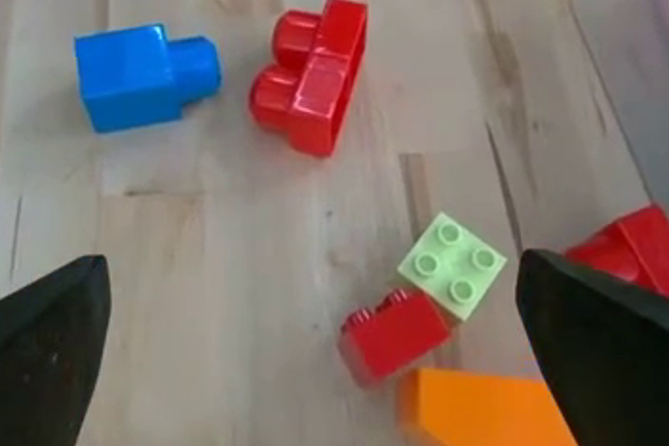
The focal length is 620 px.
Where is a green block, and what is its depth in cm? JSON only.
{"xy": [453, 264], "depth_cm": 23.7}
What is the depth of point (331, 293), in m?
0.251
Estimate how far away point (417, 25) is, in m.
0.307
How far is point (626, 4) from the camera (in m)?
0.270
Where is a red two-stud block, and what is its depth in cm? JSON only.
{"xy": [635, 251], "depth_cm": 23.2}
